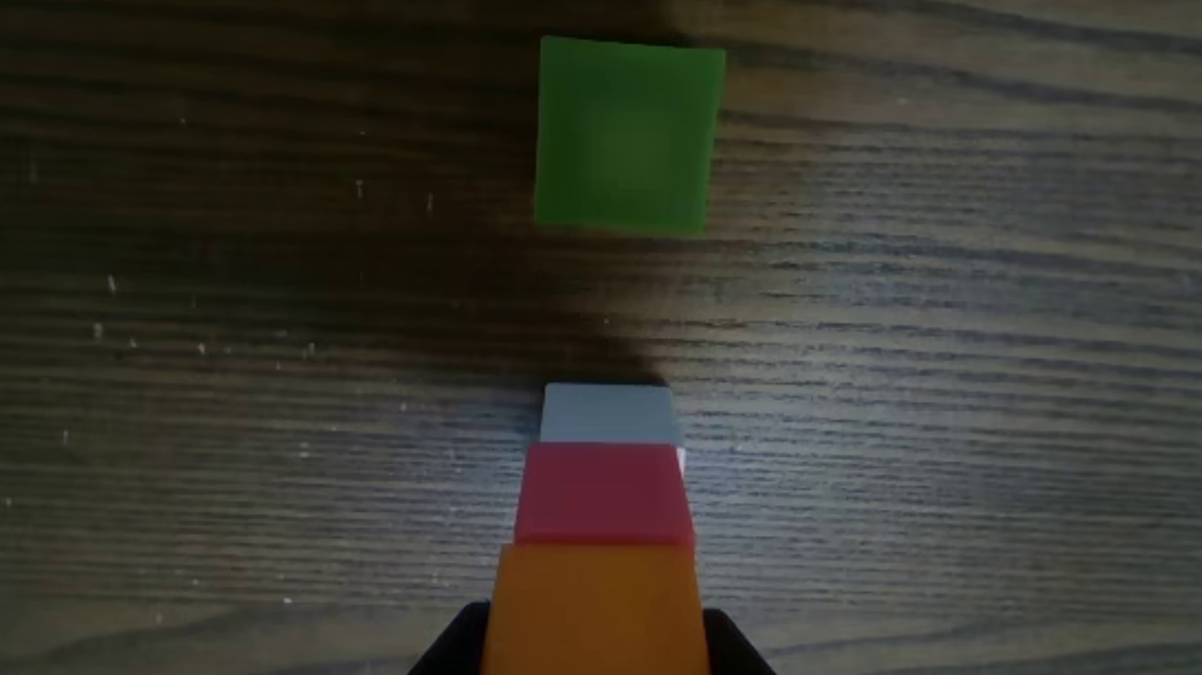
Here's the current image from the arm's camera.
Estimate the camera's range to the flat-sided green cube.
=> around 10.1 centimetres
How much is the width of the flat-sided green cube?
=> around 2.5 centimetres
